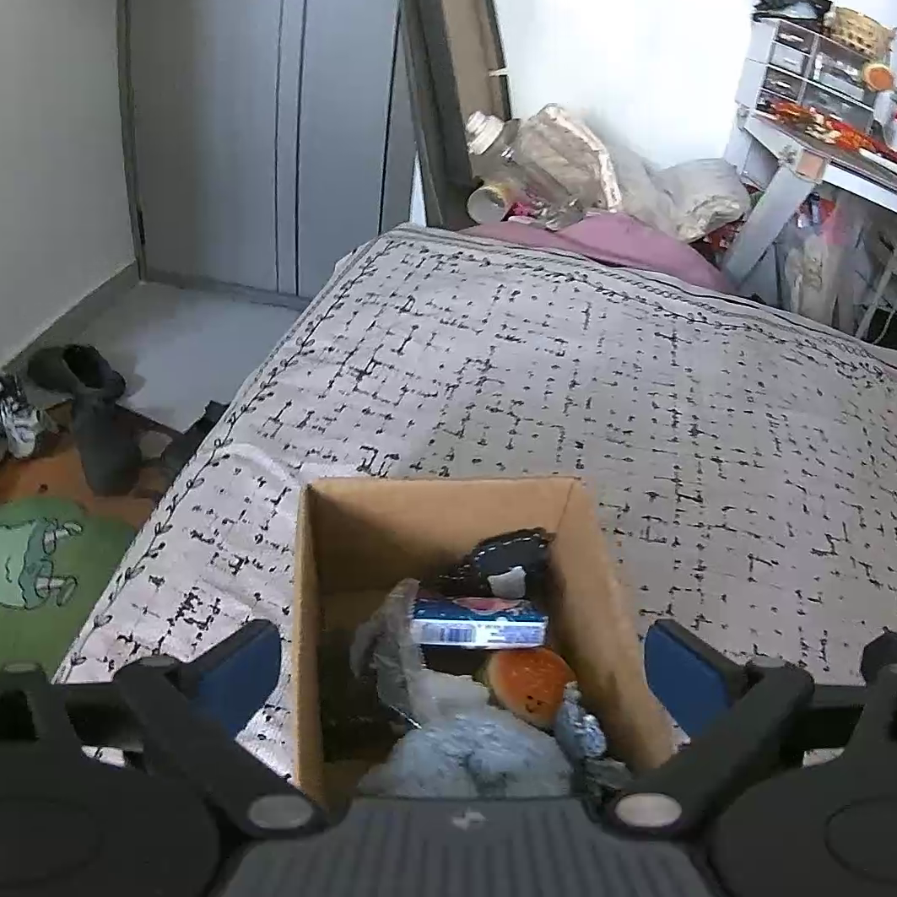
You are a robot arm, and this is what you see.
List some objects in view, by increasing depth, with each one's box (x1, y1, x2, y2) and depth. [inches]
- clear plastic bag: [358, 705, 572, 800], 10.3 in
- orange round object: [486, 648, 575, 729], 12.6 in
- blue toothpaste box: [411, 597, 548, 649], 12.8 in
- cardboard box: [292, 477, 673, 800], 13.9 in
- orange round object: [862, 62, 894, 92], 28.4 in
- clear plastic bag: [512, 104, 621, 211], 34.4 in
- white plastic bag: [608, 143, 750, 242], 35.0 in
- clear plastic bag: [778, 193, 868, 324], 37.6 in
- black shoe: [71, 397, 143, 496], 39.4 in
- black shoe: [159, 402, 227, 480], 43.0 in
- black shoe: [28, 344, 127, 401], 46.0 in

